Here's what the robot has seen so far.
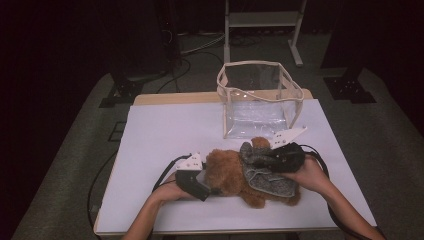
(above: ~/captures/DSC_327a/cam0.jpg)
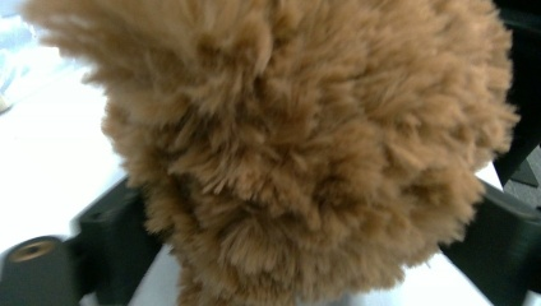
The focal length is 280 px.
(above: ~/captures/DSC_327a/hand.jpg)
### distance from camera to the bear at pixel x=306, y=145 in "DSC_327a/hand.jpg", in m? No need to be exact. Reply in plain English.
Around 0.06 m.

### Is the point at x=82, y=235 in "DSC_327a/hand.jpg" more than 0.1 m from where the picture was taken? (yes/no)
no

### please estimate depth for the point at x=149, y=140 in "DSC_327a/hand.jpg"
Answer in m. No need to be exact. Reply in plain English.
Its depth is about 0.06 m.

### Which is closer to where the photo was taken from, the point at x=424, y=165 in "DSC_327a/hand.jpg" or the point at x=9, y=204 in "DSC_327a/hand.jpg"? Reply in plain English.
The closer one is the point at x=424, y=165 in "DSC_327a/hand.jpg".

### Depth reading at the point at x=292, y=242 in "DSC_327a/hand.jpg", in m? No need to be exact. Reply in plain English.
Somewhere near 0.06 m.

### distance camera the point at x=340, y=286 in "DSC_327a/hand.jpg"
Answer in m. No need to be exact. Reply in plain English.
Estimated at 0.07 m.

